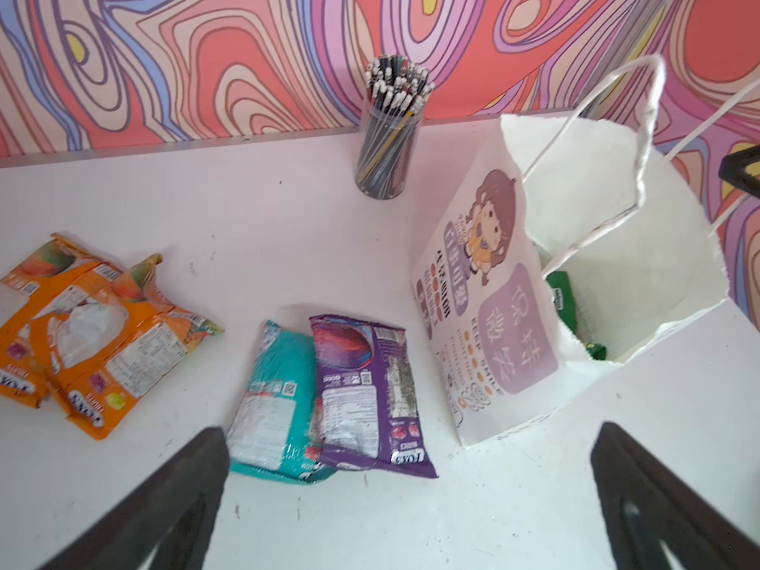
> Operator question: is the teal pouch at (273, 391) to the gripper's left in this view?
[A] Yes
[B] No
A
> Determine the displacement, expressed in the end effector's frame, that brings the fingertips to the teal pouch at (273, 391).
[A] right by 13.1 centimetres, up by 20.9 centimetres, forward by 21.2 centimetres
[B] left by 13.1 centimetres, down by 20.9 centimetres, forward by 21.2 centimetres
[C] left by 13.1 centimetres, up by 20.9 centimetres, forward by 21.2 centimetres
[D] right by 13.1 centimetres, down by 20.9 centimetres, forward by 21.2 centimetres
B
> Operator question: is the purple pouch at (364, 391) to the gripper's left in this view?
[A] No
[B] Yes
B
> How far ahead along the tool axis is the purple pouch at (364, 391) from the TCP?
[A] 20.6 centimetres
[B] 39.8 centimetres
A
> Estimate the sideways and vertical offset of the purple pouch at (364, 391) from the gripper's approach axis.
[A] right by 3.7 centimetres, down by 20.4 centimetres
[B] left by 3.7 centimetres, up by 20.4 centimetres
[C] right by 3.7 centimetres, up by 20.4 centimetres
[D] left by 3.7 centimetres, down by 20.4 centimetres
D
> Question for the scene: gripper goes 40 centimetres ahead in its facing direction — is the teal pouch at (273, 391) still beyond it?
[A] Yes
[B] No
B
